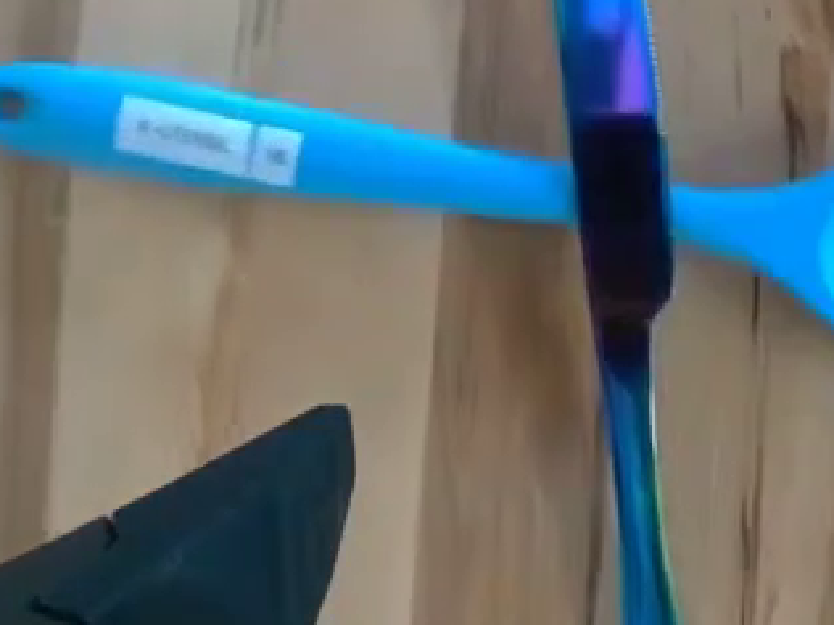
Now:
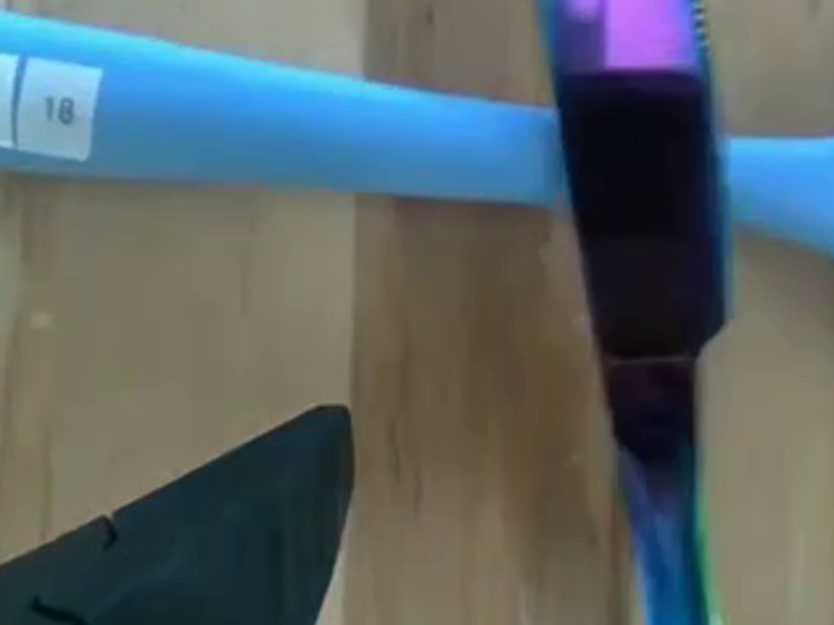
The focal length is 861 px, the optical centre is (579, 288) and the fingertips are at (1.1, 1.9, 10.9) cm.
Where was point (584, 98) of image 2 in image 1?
[585, 131]
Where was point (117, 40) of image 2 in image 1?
[310, 114]
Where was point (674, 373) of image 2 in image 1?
[638, 328]
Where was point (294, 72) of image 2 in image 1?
[414, 137]
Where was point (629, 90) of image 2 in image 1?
[613, 125]
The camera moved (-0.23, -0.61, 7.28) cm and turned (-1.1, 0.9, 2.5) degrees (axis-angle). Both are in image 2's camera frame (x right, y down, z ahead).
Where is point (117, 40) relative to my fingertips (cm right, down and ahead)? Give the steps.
In image 1: (310, 114)
Lens distortion: small
With the camera's turn undone = (310, 114) rotated by (1.1, -0.9, -2.5) degrees = (286, 108)
Parallax in x = 286 − 117 = 169 px
Pixels from centre = 286 − 579 = -293 px
Depth = (focal length × move right − pixels from centre × move ahead) / parallax = (861 × (-0.23) − (-293) × 7.28) / 169 = (-198.03 − (-2133.04)) / 169 = 1935.01 / 169 = 11.4 cm
Right of the camera = (x − centre x) × depth / focal length = (117 − 579) × 11.4 / 861 = -6.1 cm
Down from the camera = (y − centre y) × depth / focal length = (40 − 288) × 11.4 / 861 = -3.3 cm
From the fingertips = (right, down, depth) − fingertips = (-6.1, -3.3, 11.4) − (1.1, 1.9, 10.9) = (-7.2, -5.2, 0.5) cm
Would the fingertips close on that exact spot? no
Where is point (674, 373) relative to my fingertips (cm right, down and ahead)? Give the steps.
In image 1: (638, 328)
Lens distortion: small
With the camera's turn undone = (638, 328) rotated by (1.1, -0.9, -2.5) degrees = (626, 309)
Parallax in y = 309 − 373 = -64 px
Pixels from centre = 309 − 288 = 21 px
Depth = (focal length × move down − pixels from centre × move ahead) / parallax = (861 × (-0.61) − 21 × 7.28) / (-64) = (-525.21 − 152.88) / (-64) = -678.09 / (-64) = 10.6 cm
Right of the camera = (x − centre x) × depth / focal length = (674 − 579) × 10.6 / 861 = 1.2 cm
Down from the camera = (y − centre y) × depth / focal length = (373 − 288) × 10.6 / 861 = 1.0 cm
From the fingertips = (right, down, depth) − fingertips = (1.2, 1.0, 10.6) − (1.1, 1.9, 10.9) = (0.1, -0.9, -0.3) cm
Would the fingertips close on that exact spot? yes
